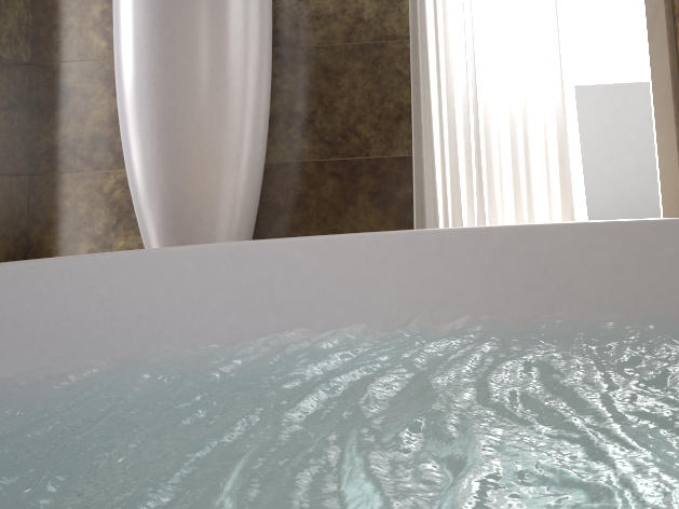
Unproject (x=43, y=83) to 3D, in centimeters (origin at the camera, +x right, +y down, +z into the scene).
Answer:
(-96, -55, 307)

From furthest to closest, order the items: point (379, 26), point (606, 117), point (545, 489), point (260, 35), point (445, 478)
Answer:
point (606, 117), point (379, 26), point (260, 35), point (445, 478), point (545, 489)

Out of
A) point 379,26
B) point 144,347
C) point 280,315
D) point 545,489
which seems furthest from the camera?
point 379,26

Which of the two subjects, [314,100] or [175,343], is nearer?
[175,343]

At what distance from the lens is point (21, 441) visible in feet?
2.86

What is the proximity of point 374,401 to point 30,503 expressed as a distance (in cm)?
34

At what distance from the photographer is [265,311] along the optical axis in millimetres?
1364

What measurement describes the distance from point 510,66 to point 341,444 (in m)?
2.09

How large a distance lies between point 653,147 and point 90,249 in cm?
332

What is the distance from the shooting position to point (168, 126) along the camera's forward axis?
255 cm

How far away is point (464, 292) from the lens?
1421 millimetres

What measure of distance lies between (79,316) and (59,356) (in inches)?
2.3

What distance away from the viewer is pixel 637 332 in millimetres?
1220

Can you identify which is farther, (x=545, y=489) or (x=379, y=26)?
(x=379, y=26)

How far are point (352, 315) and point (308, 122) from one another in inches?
62.8

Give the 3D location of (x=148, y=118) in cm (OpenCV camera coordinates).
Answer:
(-52, -37, 257)

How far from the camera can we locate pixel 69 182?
3080mm

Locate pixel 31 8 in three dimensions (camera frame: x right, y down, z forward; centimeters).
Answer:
(-101, -80, 306)

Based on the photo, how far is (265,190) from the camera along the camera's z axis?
295 centimetres

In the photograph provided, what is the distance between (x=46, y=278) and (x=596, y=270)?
766 mm

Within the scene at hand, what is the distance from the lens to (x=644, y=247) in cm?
141

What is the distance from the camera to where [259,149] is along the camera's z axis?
270 centimetres

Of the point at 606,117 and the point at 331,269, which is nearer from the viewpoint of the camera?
the point at 331,269
